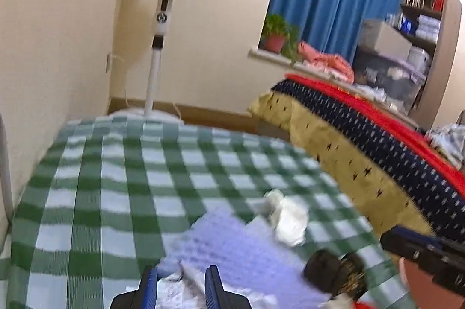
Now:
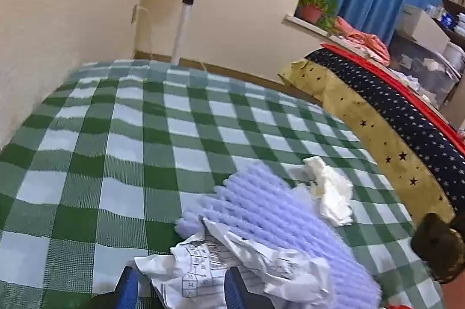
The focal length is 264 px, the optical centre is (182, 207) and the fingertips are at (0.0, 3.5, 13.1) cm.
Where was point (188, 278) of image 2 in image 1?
[165, 305]
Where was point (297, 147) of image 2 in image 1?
[260, 183]
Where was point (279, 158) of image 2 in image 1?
[244, 195]
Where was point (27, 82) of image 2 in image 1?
[27, 145]
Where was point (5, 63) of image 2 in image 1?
[11, 131]
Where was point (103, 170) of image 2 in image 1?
[100, 221]
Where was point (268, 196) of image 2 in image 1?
[228, 234]
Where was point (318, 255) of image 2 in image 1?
[273, 277]
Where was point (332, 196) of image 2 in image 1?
[287, 223]
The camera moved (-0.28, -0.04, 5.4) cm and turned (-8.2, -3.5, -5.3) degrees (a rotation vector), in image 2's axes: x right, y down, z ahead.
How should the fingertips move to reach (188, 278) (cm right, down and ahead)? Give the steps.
In image 1: (165, 305)
Lens distortion: too large to triangulate
Depth ≈ 13.1 cm
Right of the camera = (x - centre x) · depth / focal length = (188 - 182) · 13.1 / 264 = 0.3 cm
Down from the camera = (y - centre y) · depth / focal length = (278 - 207) · 13.1 / 264 = 3.5 cm
From the fingertips = (right, down, depth) - fingertips = (0.3, 3.5, 13.1) - (0.0, 3.5, 13.1) = (0.3, 0.0, 0.0) cm
Would closing now pinch that exact spot? yes
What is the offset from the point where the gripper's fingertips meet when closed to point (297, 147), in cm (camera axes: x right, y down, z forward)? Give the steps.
In image 1: (260, 183)
Lens distortion: too large to triangulate
Depth ≈ 30.1 cm
Right of the camera ≈ 14.5 cm
Down from the camera ≈ -7.5 cm
From the fingertips = (right, down, depth) - fingertips = (14.5, -7.5, 30.1) - (0.0, 3.5, 13.1) = (14.5, -11.0, 17.0) cm
Would closing now pinch that exact spot? no
